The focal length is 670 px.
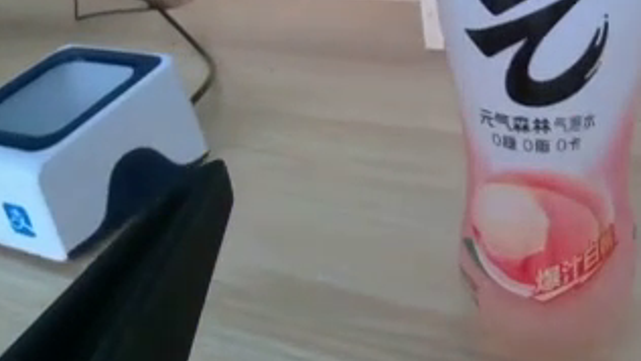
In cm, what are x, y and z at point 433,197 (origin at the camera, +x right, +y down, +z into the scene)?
(5.4, 0.9, 31.6)

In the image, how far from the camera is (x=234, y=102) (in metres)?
0.459

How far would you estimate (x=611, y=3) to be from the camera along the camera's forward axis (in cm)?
14.9

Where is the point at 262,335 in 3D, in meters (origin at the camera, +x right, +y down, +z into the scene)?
(-0.021, 0.059, 0.258)

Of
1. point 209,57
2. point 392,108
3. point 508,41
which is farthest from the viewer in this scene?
point 209,57

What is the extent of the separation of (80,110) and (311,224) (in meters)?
0.123

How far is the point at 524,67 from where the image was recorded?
162mm

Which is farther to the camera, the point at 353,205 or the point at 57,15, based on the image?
the point at 57,15

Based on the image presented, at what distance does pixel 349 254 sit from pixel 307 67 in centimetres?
22.6

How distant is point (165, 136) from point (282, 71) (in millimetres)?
145

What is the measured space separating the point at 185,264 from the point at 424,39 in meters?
0.416

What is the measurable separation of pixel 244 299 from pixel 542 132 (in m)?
0.151

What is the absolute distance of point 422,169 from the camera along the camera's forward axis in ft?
1.113

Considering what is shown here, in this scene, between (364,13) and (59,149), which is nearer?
(59,149)

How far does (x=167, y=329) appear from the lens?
98 mm

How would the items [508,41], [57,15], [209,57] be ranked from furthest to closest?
[57,15], [209,57], [508,41]

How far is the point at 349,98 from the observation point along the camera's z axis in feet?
1.411

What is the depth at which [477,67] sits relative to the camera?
0.171 meters

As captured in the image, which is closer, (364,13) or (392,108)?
(392,108)

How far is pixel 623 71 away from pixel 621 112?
0.042ft

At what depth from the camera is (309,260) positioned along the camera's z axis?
293 mm

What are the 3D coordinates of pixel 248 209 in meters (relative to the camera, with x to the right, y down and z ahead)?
(-0.034, 0.015, 0.338)

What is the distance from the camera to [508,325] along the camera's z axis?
0.214 meters
